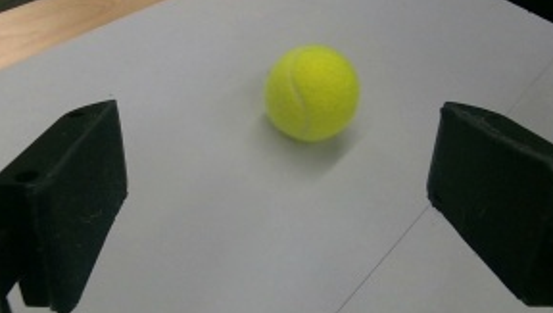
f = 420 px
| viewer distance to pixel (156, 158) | 281 millimetres |
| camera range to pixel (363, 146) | 320 millimetres |
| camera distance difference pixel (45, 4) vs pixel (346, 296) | 157 millimetres |
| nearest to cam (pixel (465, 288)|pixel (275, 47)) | Pixel (465, 288) |
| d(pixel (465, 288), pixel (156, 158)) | 215 millimetres |
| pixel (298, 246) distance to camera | 259 millimetres |
